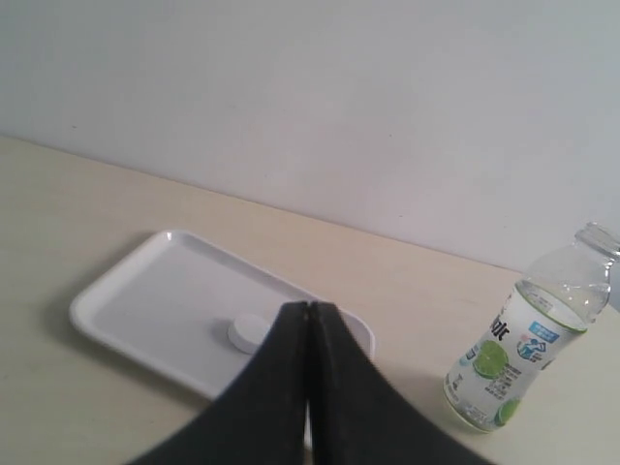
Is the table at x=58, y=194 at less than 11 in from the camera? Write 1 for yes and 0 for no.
0
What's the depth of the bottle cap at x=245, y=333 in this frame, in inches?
16.8 in.
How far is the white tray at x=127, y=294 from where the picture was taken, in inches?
16.8 in.
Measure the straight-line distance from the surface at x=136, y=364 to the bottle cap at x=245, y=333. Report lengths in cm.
9.6 cm.
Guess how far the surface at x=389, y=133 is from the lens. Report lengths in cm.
69.1 cm.
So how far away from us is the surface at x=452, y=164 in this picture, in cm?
74.1 cm.
